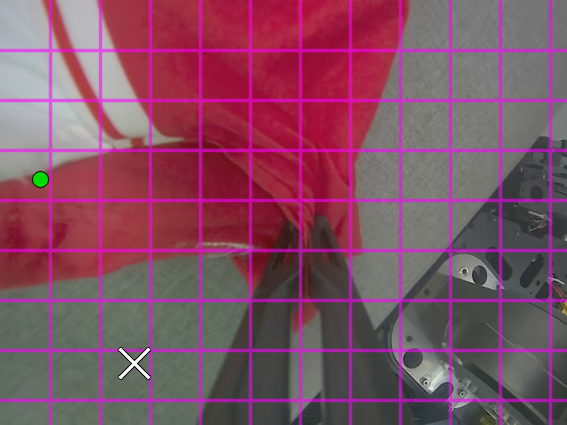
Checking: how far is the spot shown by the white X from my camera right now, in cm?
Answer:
11.4
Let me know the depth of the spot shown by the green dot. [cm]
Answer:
9.2
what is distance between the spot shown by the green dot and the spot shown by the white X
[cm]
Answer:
7.2
